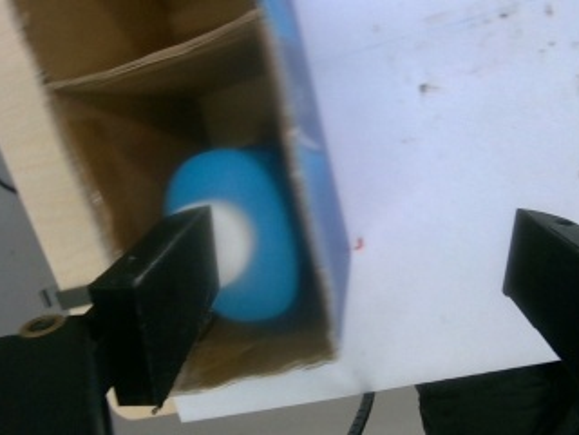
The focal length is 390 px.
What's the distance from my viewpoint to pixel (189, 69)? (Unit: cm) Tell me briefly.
The distance from the camera to pixel (189, 69) is 20.0 centimetres.
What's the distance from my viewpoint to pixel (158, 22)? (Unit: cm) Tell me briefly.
Relative to the camera, pixel (158, 22) sits at a depth of 29.2 centimetres.
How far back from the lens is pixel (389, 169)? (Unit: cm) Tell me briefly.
Pixel (389, 169) sits 31.6 centimetres from the camera.
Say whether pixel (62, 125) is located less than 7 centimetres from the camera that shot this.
nope
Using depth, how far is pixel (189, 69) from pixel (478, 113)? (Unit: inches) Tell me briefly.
The straight-line distance between pixel (189, 69) and pixel (478, 113) is 8.6 inches.
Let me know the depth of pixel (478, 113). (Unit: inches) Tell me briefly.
The range from the camera to pixel (478, 113) is 11.6 inches.
